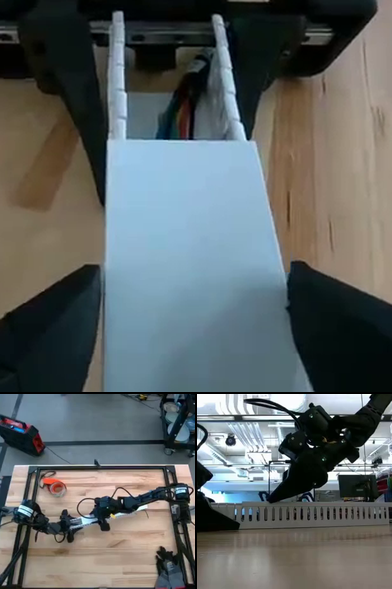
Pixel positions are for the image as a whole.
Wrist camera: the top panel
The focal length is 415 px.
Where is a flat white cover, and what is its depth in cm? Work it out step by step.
Location: (188, 268)
Endpoints: (104, 292), (285, 292)
Size in the image = 285 - 104 = 181 px
Physical size ≈ 4.5 cm
Depth = focal length × physical size / size in the image = 415 × 4.5 / 181 = 10.3 cm
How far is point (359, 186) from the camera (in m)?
0.184
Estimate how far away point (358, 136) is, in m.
0.198
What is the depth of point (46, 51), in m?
0.164
